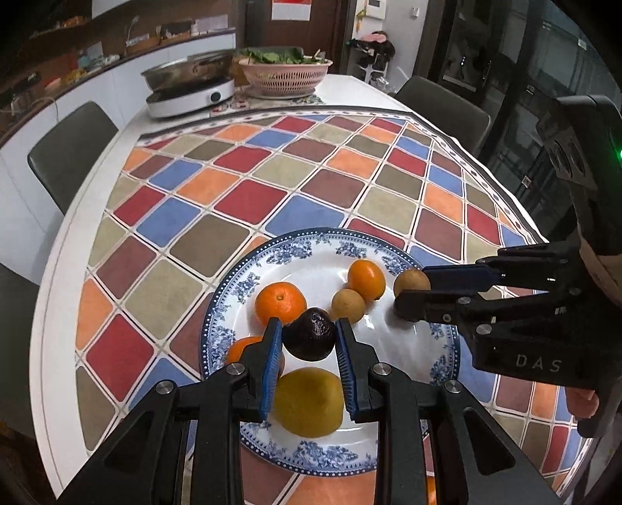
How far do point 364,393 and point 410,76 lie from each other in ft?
6.769

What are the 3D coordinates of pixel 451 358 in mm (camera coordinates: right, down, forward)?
(125, 82, 169)

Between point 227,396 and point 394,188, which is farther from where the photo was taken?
point 394,188

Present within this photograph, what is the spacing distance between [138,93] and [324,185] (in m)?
1.586

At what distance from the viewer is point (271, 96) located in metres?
0.495

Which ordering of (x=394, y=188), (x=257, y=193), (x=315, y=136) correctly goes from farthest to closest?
(x=315, y=136) → (x=394, y=188) → (x=257, y=193)

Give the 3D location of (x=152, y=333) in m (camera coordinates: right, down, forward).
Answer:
(-0.142, 0.063, 0.177)

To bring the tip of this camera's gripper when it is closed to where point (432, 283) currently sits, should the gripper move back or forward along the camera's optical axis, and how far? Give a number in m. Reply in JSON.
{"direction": "forward", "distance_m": 0.021}

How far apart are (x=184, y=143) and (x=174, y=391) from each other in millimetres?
444

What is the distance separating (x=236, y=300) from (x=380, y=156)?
1.079 feet

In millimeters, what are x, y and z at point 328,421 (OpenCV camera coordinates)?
(12, 94, 121)

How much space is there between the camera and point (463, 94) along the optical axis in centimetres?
135.2

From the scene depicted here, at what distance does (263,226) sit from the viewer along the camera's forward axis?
0.834 ft

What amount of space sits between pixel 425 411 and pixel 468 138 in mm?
709

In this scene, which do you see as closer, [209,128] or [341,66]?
[209,128]

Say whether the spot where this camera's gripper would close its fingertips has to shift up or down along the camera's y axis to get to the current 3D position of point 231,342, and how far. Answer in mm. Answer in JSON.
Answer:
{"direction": "down", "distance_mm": 27}

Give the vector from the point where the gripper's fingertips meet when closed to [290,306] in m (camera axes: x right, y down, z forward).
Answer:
(-0.013, -0.004, 0.041)

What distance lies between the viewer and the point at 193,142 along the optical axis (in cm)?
36.3

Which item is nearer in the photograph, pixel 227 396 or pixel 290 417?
pixel 227 396

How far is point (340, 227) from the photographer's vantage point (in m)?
0.261

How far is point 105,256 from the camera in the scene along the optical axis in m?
0.216

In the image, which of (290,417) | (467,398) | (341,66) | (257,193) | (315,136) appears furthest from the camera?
(341,66)

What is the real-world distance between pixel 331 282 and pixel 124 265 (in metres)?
0.230

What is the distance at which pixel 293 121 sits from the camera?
1.381 ft

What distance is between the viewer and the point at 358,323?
19.7 centimetres

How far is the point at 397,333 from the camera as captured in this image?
0.192m

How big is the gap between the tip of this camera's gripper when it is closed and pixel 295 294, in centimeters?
5.0
